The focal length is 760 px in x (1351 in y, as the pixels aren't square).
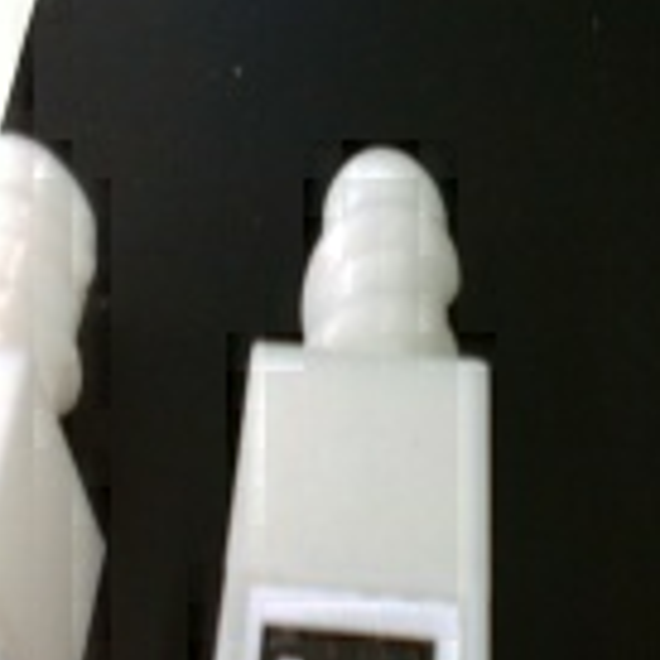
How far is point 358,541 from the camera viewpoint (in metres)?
0.089

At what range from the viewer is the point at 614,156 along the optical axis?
0.149 meters

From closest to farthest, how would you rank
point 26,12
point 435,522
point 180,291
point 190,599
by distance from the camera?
point 435,522 → point 190,599 → point 180,291 → point 26,12

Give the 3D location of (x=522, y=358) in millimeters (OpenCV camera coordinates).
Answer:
(34, 3, 133)

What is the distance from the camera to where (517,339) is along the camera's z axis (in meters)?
0.135

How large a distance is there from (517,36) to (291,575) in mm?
101

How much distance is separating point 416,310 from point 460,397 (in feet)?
0.062

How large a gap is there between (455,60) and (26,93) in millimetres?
89

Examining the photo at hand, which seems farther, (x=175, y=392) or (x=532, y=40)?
(x=532, y=40)

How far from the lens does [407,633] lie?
0.084 m

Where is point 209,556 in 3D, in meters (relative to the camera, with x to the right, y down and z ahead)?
(-0.019, 0.021, 0.124)

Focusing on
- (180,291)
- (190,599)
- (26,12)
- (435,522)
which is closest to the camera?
(435,522)

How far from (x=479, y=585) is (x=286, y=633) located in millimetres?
22

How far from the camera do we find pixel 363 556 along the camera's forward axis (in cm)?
8.8

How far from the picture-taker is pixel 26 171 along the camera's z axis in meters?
0.125

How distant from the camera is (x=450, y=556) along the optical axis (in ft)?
0.286

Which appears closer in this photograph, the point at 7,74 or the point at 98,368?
the point at 98,368

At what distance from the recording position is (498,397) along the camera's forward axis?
13.1 centimetres

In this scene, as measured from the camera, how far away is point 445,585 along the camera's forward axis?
86 mm

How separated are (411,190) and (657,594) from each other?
53 millimetres

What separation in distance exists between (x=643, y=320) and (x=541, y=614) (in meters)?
0.040

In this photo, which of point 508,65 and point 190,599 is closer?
point 190,599

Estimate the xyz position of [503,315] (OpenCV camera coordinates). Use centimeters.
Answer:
(3.2, -0.2, 13.7)
